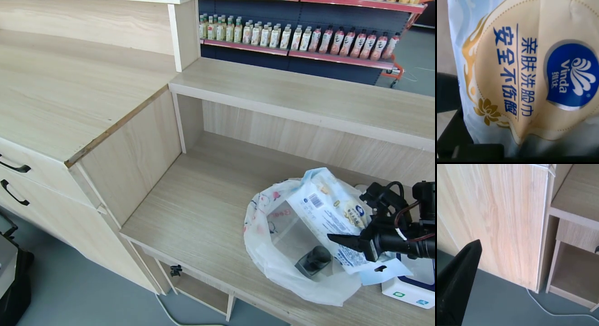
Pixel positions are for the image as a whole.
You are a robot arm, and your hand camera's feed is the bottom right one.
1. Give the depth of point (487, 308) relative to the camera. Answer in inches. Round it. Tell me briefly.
I'd estimate 40 in.
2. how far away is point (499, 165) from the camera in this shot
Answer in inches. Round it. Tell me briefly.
Depth: 17 in.
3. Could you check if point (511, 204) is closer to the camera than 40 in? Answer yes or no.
yes
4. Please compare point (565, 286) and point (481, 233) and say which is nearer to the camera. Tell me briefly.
Point (481, 233) sits closer.
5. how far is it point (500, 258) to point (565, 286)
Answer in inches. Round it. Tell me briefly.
Estimated: 15 in.
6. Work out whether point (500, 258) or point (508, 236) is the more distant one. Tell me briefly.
That would be point (500, 258).
